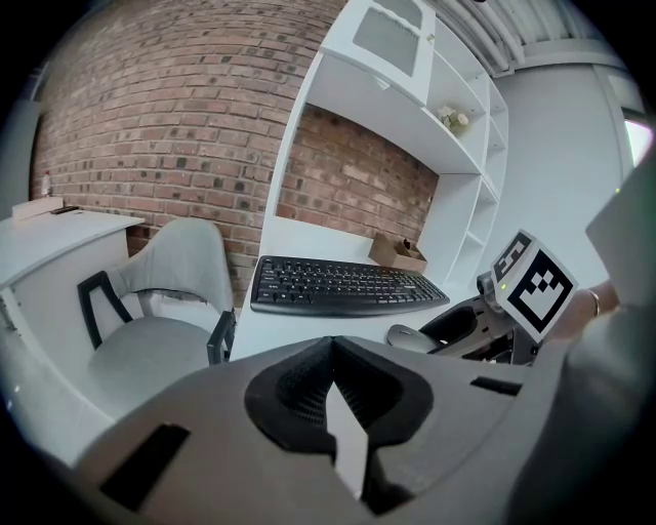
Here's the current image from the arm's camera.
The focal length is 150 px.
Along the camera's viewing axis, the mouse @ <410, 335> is 0.189 meters out.
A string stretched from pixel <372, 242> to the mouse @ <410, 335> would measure 0.515 meters.
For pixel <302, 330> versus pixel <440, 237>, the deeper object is pixel <440, 237>.
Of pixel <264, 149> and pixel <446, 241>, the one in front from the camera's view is pixel <264, 149>.
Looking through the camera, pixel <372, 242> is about 0.664 meters away.
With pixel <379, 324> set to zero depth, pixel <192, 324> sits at 0.210 meters.
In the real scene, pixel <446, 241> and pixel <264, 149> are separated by 0.832 meters, point to point.
